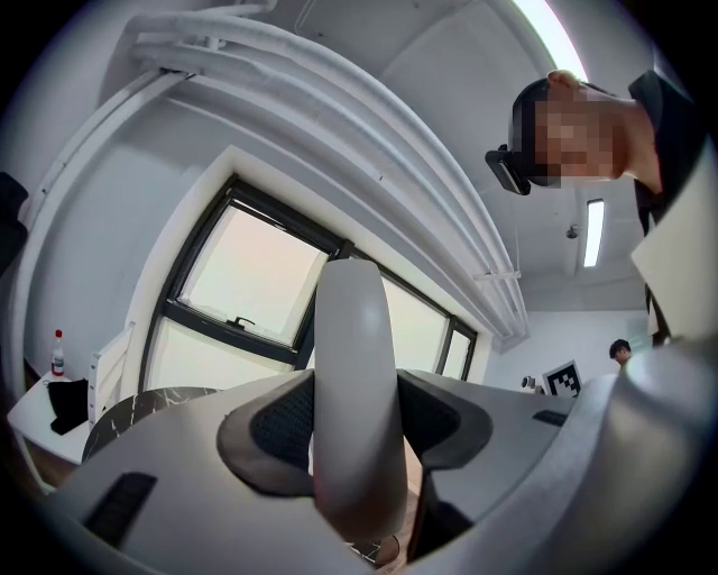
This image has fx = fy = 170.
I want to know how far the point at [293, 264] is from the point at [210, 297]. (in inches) 22in
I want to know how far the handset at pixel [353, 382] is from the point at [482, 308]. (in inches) 92in
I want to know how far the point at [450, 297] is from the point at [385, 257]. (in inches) 30in
